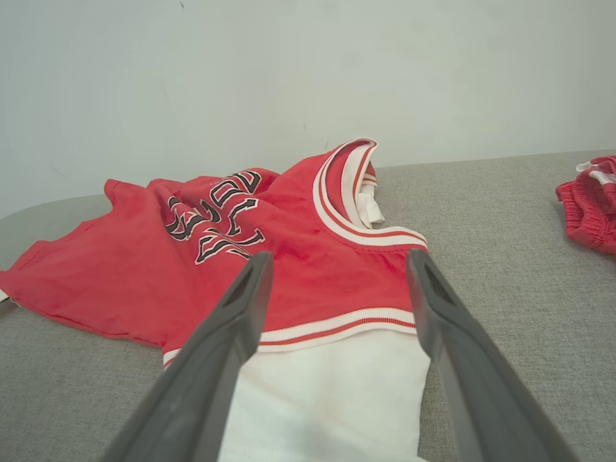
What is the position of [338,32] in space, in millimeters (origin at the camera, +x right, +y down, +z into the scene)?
(49, -312, 538)

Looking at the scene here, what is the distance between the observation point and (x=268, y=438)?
0.16m

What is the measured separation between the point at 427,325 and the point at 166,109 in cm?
69.3

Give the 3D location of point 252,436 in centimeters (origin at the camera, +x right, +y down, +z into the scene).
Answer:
(-2.8, 10.4, 16.6)

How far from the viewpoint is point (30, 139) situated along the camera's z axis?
0.75 meters

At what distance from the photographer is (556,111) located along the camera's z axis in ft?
1.66

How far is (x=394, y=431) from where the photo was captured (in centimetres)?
15.3

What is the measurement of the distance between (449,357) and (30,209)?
709 millimetres

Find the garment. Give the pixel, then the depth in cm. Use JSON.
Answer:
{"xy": [119, 267], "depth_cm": 31.3}

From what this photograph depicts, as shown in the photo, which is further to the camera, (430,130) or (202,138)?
(202,138)

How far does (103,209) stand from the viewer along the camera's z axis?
495 millimetres

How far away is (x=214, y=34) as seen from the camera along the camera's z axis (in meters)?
0.58

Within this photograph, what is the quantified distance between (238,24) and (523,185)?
50.2cm

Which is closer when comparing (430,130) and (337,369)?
(337,369)

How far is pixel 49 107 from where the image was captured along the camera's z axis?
0.71m

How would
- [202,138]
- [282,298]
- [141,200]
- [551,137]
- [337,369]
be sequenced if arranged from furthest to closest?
[202,138]
[551,137]
[141,200]
[282,298]
[337,369]

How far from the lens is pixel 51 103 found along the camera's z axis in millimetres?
705

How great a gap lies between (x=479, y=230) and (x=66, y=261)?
1.245 ft
